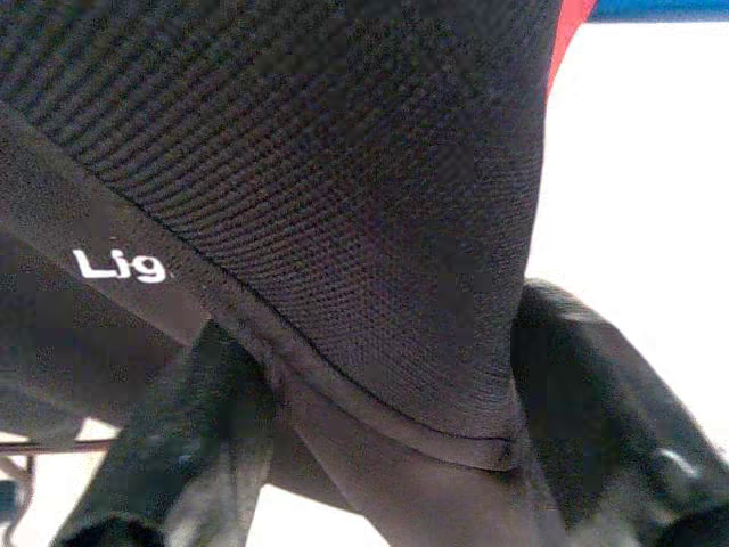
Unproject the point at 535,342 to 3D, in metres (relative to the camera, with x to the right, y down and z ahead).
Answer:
(0.030, 0.012, 0.082)

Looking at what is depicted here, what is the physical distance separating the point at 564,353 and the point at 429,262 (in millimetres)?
26

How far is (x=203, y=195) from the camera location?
0.060m

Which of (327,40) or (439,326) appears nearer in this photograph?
(327,40)

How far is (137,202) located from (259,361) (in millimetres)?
30

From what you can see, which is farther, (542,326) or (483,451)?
(483,451)

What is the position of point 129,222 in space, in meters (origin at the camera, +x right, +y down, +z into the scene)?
(-0.034, -0.007, 0.065)

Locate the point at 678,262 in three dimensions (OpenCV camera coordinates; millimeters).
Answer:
(534, -19, 789)

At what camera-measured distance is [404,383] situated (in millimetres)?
83

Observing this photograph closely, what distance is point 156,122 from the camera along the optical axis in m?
0.057

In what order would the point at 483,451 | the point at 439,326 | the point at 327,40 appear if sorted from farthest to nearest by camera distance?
the point at 483,451, the point at 439,326, the point at 327,40

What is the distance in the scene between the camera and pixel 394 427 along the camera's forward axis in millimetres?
94

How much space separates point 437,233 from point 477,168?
0.41 inches

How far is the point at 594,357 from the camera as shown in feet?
0.216

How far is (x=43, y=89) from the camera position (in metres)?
0.057

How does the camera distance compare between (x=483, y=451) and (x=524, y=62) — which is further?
(x=483, y=451)

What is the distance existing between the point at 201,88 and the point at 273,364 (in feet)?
0.141

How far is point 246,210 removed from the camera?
0.060 metres

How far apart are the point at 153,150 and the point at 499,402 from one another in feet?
0.247

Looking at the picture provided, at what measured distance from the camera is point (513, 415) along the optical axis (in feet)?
0.311

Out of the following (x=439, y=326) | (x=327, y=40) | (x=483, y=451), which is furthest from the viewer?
(x=483, y=451)

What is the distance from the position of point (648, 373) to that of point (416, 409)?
0.042 meters

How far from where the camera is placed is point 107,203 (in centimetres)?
6.4
